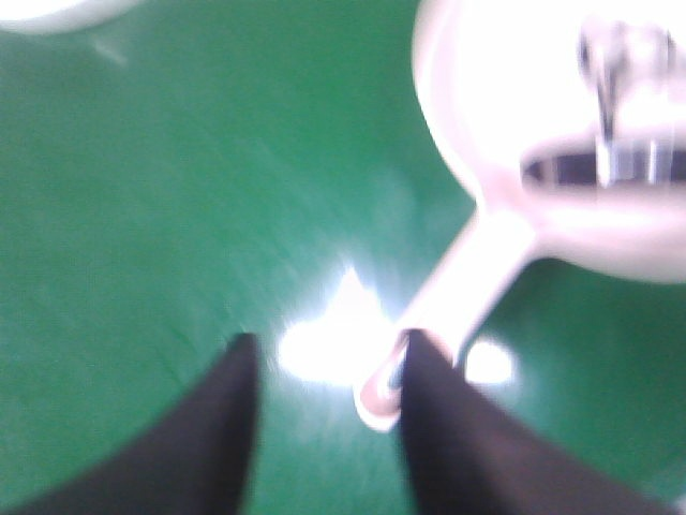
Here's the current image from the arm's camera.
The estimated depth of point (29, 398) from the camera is 47.5 centimetres.
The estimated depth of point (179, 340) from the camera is 42.4 centimetres.
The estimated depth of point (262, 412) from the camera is 39.0 centimetres.
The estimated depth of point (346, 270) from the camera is 37.1 centimetres.
